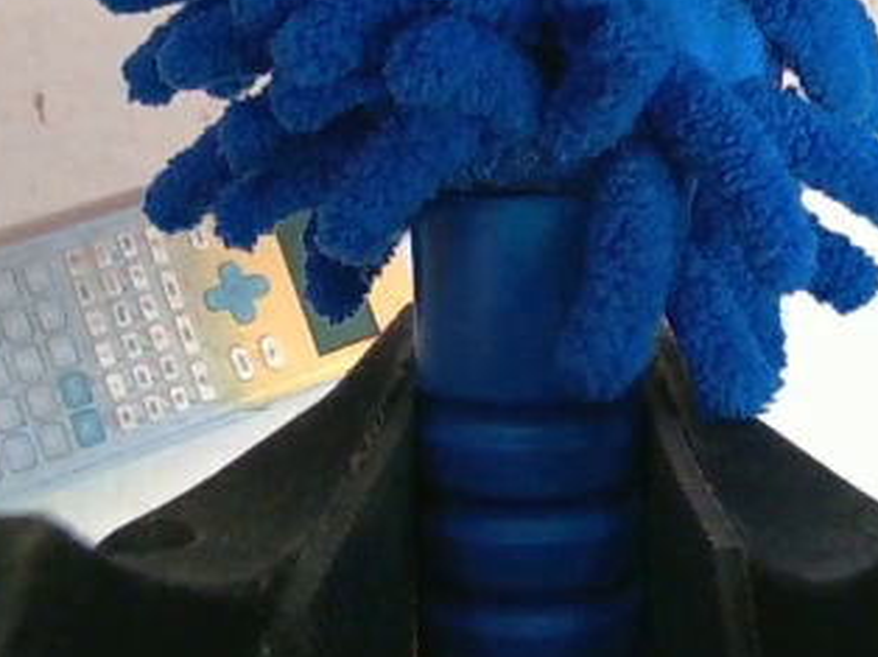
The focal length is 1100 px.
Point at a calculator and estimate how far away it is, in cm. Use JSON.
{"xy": [79, 348], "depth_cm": 35.4}
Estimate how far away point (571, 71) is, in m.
0.096
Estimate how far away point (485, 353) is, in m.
0.105
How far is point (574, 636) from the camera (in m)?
0.103
